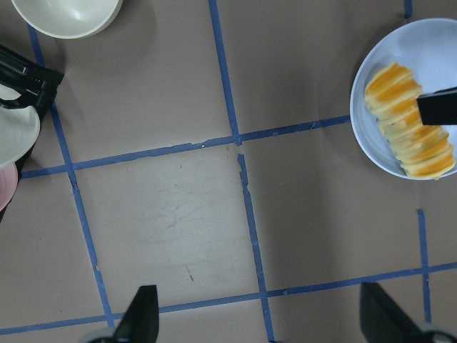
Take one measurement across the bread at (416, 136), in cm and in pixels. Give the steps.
True span ≈ 15.0 cm
Edge pixels: (379, 71), (439, 176)
Span in pixels = √((439 − 379)² + (176 − 71)²) = 121 px
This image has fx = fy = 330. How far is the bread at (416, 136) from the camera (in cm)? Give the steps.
Distance from the camera = focal length × true span / span in pixels = 330 × 15.0 / 121 = 40.9 cm
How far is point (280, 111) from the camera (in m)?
0.449
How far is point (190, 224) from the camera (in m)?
0.483
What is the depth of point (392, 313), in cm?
11.8
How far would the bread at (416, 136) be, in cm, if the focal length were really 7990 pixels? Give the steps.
Distance from the camera = focal length × true span / span in pixels = 7990 × 15.0 / 121 = 990.5 cm
